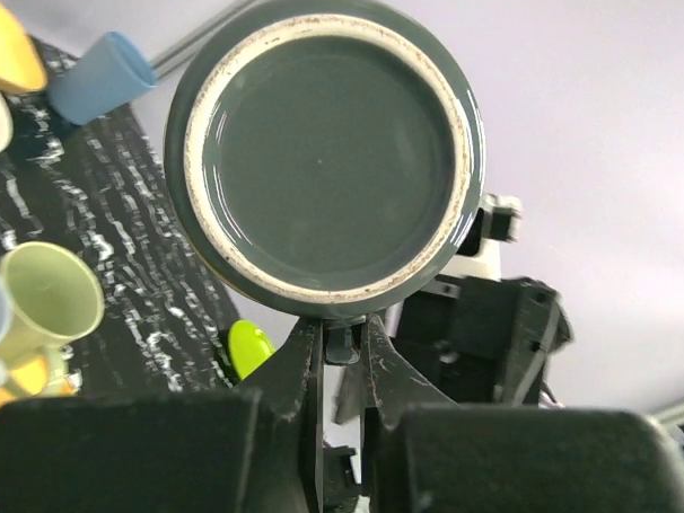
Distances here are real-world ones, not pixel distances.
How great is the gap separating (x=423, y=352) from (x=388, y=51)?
0.22m

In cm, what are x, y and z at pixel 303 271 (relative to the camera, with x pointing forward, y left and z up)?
(11.5, 1.0, -0.4)

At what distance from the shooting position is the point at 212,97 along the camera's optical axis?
0.10 metres

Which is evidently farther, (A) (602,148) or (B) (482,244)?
(A) (602,148)

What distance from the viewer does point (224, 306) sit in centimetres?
78.7

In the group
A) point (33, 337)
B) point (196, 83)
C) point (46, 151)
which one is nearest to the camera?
point (196, 83)

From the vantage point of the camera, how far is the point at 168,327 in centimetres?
61.4

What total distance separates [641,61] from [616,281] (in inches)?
14.82

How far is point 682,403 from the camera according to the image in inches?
30.22

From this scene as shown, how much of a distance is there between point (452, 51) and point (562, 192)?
32.0 centimetres

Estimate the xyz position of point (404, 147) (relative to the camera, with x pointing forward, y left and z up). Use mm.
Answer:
(109, -16, 27)

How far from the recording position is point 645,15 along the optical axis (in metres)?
0.73

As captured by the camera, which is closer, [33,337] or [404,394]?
[404,394]

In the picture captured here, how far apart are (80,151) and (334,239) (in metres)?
0.65

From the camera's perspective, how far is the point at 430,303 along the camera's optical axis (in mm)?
305

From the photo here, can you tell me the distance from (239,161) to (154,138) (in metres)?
0.88

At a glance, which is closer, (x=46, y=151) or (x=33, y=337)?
(x=33, y=337)

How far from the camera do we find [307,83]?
4.17 inches

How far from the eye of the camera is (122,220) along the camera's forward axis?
63.9cm

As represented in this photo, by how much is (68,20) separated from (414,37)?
0.81 m

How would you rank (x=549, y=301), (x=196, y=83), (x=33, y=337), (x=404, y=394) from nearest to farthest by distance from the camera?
1. (x=404, y=394)
2. (x=196, y=83)
3. (x=549, y=301)
4. (x=33, y=337)

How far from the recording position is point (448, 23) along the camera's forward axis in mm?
783

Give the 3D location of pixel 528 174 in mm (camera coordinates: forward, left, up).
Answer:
(780, -334, 147)
